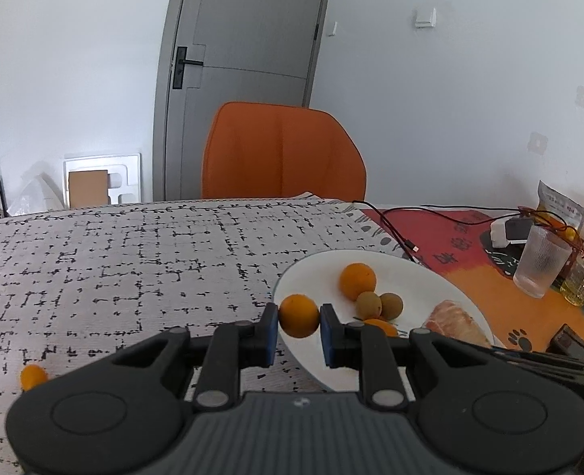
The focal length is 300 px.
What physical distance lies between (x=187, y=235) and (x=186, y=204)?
105 mm

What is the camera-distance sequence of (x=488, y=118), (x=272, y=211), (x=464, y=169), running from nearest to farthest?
(x=272, y=211)
(x=488, y=118)
(x=464, y=169)

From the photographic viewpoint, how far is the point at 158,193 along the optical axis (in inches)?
62.38

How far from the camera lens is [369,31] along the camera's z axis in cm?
111.2

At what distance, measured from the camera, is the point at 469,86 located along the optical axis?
29.04 inches

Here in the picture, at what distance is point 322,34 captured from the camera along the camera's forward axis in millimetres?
1471

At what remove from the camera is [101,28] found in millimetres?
1012

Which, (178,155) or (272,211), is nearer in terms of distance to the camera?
(272,211)

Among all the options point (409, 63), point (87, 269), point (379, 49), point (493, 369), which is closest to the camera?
point (493, 369)

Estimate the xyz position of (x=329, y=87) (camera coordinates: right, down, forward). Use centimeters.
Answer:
(19.7, -81.7, 147.7)

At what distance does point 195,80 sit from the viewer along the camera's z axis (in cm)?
137.4

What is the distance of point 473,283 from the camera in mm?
388

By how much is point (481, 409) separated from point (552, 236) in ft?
1.678

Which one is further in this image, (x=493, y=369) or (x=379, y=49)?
(x=379, y=49)

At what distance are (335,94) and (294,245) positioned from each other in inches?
51.17

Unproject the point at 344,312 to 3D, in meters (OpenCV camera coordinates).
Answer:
(0.051, 0.073, 0.281)

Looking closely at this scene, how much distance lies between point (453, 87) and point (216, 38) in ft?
3.924

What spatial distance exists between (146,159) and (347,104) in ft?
3.611

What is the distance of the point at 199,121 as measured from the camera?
4.901 feet

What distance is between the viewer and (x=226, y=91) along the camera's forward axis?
1.470 metres

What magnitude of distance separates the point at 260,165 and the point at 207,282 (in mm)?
507

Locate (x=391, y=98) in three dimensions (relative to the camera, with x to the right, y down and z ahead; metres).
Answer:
(0.400, -0.565, 1.071)

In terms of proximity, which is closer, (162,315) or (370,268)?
(162,315)
